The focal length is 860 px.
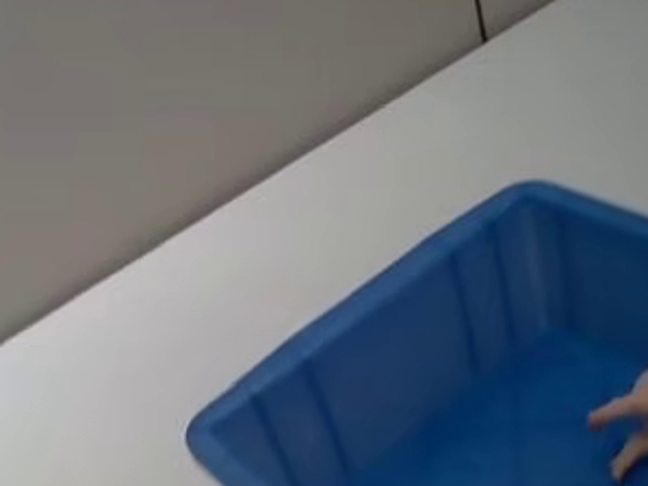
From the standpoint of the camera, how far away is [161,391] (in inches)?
16.87

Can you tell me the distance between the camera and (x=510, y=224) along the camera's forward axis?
1.168 feet

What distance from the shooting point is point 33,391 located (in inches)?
18.06

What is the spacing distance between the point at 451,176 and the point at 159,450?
0.764ft

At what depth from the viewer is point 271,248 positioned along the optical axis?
1.645 ft

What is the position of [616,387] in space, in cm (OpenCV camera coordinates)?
(11.8, 5.9, 34.6)

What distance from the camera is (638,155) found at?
47.3 centimetres

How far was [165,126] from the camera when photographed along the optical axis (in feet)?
1.755

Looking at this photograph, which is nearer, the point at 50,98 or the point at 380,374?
the point at 380,374

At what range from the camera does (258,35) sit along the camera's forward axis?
552 millimetres

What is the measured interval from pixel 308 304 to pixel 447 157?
0.140 meters

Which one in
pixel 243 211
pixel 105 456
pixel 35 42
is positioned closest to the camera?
pixel 105 456

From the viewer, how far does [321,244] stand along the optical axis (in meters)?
0.491

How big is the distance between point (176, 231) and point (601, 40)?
30.9 cm

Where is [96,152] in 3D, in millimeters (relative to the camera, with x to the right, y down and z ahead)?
(-136, -53, 514)

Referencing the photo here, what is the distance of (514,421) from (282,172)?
0.900 feet

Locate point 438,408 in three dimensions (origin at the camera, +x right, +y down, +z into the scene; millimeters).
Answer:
(49, 71, 363)

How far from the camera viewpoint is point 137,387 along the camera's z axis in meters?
0.435

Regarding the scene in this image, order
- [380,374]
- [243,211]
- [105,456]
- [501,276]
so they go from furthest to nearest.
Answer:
[243,211], [105,456], [501,276], [380,374]

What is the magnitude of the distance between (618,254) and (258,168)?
303 millimetres

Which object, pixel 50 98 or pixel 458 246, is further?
pixel 50 98

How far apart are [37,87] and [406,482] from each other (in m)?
0.303

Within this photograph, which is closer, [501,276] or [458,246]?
[458,246]
